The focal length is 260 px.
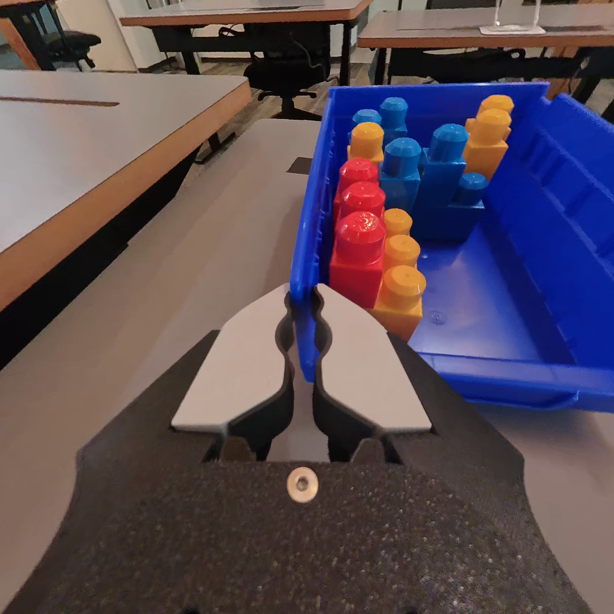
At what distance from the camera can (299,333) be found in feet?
0.46

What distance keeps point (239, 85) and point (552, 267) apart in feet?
1.68

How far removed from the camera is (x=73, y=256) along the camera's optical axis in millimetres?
255

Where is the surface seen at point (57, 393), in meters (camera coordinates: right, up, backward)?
(-0.186, -0.065, -0.192)

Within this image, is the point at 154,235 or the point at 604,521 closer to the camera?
the point at 604,521

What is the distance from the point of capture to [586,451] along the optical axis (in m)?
0.16

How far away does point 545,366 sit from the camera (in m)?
0.13

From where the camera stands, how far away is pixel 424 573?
0.129 feet

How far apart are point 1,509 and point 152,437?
0.19 m

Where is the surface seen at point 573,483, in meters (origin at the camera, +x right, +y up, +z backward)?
(0.153, -0.101, -0.148)

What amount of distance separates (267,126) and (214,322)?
436 mm

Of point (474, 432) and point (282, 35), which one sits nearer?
point (474, 432)

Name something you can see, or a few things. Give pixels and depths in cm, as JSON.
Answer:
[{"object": "orange block", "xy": [400, 299], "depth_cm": 15.9}, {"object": "red block", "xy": [357, 262], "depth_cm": 14.8}, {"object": "blue bin", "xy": [545, 239], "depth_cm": 22.4}]

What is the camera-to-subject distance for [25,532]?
0.14 metres

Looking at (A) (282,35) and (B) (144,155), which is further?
(A) (282,35)

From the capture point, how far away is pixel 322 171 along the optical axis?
0.19 m

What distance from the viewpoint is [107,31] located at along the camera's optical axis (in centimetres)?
343.9

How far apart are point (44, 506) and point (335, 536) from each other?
208 mm
